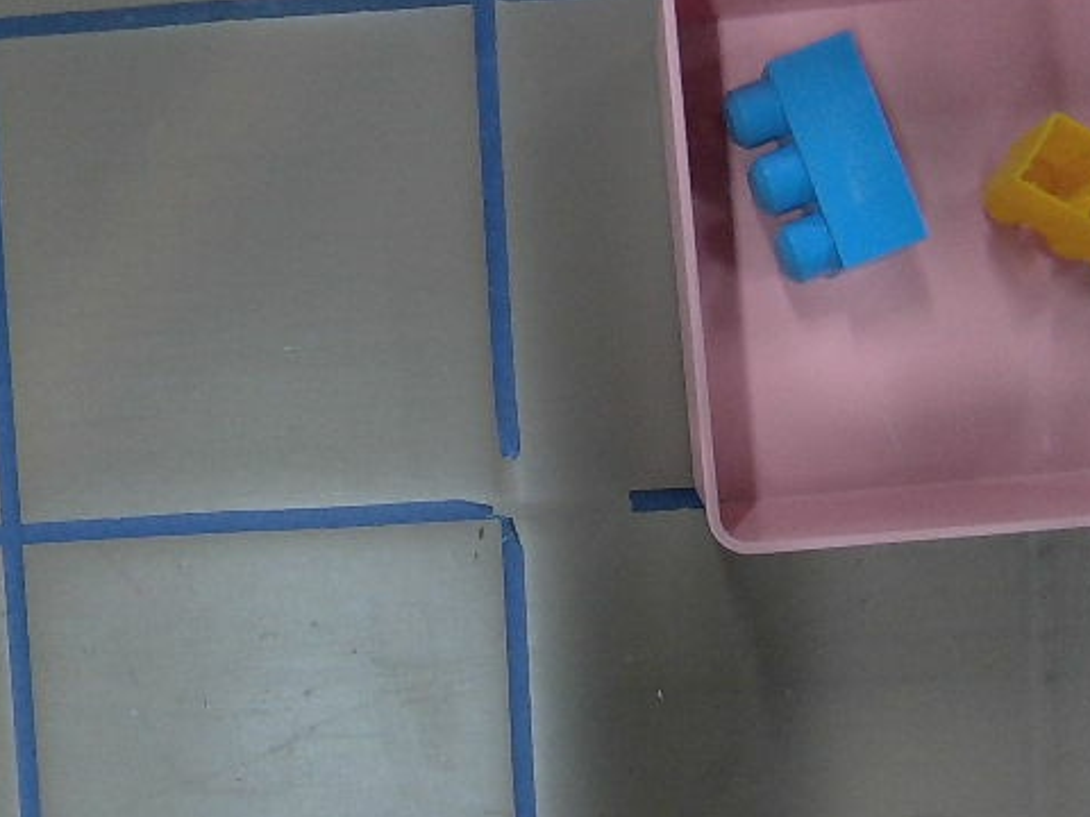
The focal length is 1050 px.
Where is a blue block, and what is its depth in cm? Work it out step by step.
Pixel: (836, 171)
Edges: (782, 58), (860, 261)
Size in pixels = √((860 − 782)² + (261 − 58)²) = 217 px
Actual size ≈ 9.3 cm
Depth = focal length × actual size ÷ size in pixels = 1050 × 9.3 ÷ 217 = 45.0 cm
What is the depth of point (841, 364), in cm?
48.4
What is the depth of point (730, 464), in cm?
48.8
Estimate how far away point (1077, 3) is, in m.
0.473
